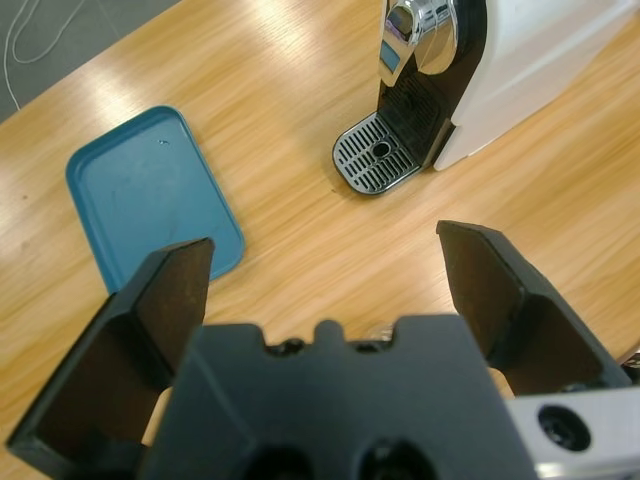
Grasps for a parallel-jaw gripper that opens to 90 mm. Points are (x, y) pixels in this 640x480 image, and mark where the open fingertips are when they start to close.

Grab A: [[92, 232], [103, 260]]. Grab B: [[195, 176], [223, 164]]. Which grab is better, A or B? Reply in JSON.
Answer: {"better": "B", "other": "too_narrow"}

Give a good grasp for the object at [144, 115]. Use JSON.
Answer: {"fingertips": [[85, 245], [104, 234]]}

